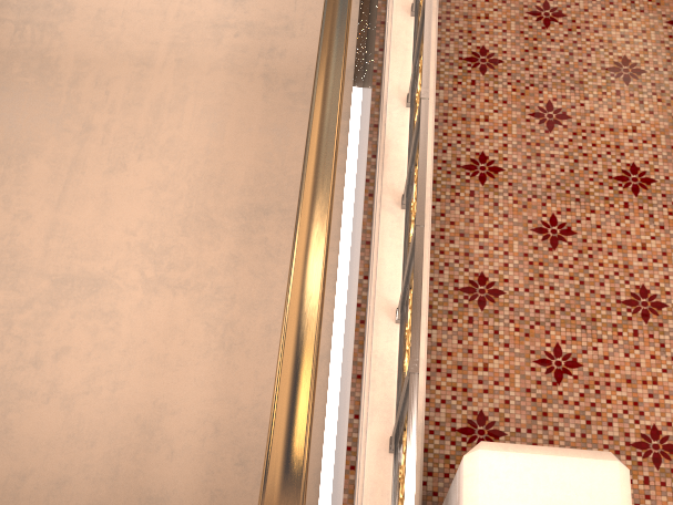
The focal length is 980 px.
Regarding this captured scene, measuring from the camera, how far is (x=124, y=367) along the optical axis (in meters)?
6.53

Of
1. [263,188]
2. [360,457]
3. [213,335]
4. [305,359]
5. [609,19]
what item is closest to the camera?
[305,359]

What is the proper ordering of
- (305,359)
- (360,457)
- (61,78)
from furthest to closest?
(61,78) > (360,457) > (305,359)

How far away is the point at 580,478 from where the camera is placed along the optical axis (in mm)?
2249

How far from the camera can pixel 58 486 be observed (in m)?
6.05

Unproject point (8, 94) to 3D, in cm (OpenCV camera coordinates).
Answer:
(-258, -123, 780)

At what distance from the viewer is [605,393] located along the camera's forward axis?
327 cm

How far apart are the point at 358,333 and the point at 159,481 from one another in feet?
10.6

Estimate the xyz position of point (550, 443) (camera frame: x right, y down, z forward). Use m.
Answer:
(0.70, 0.62, 3.16)

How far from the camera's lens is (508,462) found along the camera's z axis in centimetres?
226

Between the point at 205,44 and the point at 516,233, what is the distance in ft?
16.8

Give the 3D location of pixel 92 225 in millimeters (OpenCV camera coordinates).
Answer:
(-1784, -196, 7157)

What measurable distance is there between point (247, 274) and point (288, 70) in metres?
1.93

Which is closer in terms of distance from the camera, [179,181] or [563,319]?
[563,319]

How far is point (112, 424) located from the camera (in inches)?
248

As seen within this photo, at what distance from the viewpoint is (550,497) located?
222cm

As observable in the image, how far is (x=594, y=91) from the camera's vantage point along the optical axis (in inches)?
157

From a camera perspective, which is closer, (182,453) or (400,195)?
(400,195)

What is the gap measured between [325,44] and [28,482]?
3704 millimetres

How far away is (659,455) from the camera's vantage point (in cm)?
316

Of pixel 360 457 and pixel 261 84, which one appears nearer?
pixel 360 457

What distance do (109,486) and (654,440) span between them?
3.90 metres

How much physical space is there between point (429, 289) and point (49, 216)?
4.46 metres
